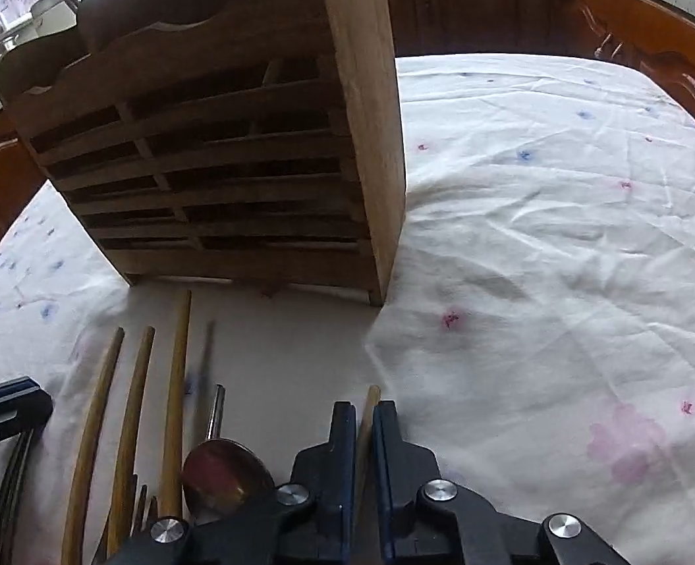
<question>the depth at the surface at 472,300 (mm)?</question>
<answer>147 millimetres</answer>
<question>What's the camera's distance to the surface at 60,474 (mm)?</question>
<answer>127 millimetres</answer>
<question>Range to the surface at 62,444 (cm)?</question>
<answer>13.6 centimetres</answer>
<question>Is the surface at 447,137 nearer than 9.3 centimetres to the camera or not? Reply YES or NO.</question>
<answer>NO</answer>
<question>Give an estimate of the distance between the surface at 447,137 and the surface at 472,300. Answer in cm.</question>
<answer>12.0 centimetres</answer>
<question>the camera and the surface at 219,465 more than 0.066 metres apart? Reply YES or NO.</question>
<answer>YES</answer>
